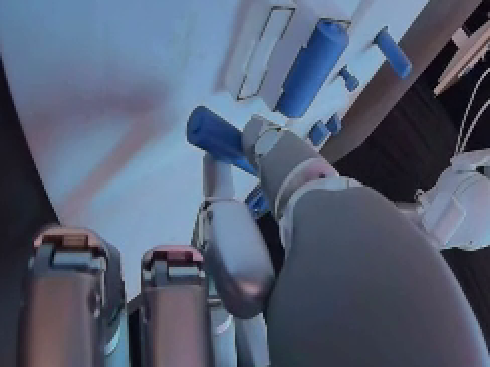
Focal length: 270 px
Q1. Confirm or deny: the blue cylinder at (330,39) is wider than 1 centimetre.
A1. yep

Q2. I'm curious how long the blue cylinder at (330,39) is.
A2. 6.4 centimetres

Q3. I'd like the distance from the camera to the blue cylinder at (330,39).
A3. 14.1 centimetres

